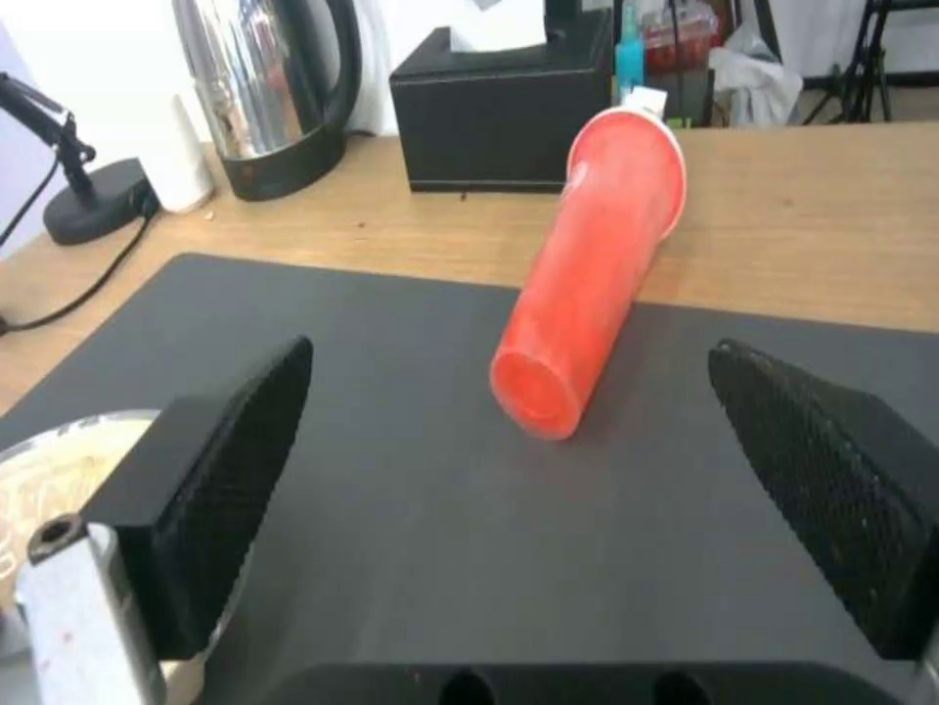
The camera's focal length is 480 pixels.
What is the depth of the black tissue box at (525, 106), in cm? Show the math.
True span ~ 20.5 cm
Edges: (398, 121), (609, 97)
Apparent span = sqrt((609 - 398)**2 + (121 - 97)**2) = 212 px
Depth = focal length * true span / apparent span = 480 * 20.5 / 212 = 46.4 cm
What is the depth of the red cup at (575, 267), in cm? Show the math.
True span ~ 6.5 cm
Edges: (539, 254), (637, 291)
Apparent span = sqrt((637 - 539)**2 + (291 - 254)**2) = 105 px
Depth = focal length * true span / apparent span = 480 * 6.5 / 105 = 29.7 cm
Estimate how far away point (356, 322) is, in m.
0.395
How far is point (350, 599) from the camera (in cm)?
25.0
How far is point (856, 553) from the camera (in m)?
0.077
